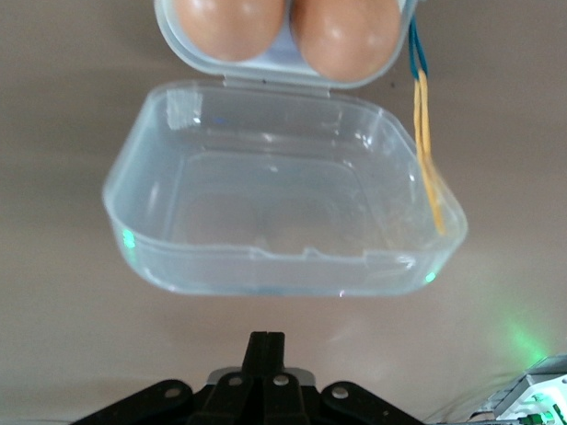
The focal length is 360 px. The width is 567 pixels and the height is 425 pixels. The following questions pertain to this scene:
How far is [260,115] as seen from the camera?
6.60 inches

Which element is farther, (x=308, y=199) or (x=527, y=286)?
(x=527, y=286)

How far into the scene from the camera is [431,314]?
0.385 metres

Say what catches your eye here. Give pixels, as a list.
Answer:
- clear lid [281,191]

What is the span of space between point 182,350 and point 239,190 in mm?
281

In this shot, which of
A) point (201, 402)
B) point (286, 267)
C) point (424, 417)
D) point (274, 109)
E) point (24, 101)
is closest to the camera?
point (286, 267)

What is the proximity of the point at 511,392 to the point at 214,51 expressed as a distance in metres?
0.683

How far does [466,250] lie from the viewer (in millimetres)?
313

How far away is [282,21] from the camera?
138mm

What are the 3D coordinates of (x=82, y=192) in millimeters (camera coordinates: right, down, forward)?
(-132, -13, 235)

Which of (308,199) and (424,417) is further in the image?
(424,417)

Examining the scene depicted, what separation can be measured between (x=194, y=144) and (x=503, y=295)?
1.201 ft

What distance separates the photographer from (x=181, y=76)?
0.626 feet

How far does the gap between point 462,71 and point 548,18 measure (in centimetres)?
4.5

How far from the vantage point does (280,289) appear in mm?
98

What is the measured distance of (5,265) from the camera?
27.3cm

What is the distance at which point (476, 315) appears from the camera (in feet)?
1.300

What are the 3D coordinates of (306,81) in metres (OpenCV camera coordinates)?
(0.011, -0.060, 0.165)
